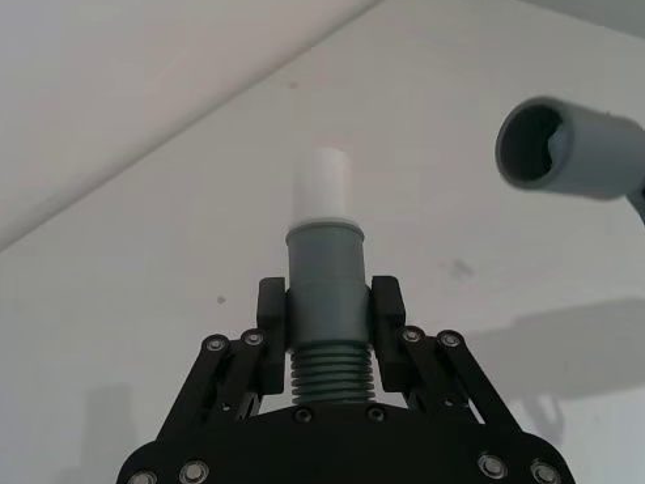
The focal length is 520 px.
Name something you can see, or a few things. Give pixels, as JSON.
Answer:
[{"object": "open socket collar", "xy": [560, 148]}]

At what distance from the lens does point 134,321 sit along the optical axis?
333mm

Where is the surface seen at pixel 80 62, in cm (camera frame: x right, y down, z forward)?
(-16.1, -12.0, 33.6)

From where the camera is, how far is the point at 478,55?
0.643m

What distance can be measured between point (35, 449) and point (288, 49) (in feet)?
1.453

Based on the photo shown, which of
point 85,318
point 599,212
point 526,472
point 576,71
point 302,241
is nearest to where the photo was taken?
point 526,472

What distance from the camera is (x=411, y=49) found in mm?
630

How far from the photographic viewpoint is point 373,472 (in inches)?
3.95

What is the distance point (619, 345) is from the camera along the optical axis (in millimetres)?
363

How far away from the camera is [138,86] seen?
393 mm

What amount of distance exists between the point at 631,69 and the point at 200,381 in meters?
0.682

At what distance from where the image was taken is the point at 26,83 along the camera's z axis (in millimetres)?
312

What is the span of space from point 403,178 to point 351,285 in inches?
12.76

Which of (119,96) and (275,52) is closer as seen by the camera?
(119,96)

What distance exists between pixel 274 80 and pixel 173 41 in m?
0.157

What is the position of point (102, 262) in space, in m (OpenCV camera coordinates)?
(-0.155, 0.014, 0.359)

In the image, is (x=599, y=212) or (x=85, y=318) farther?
(x=599, y=212)

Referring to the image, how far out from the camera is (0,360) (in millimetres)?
301
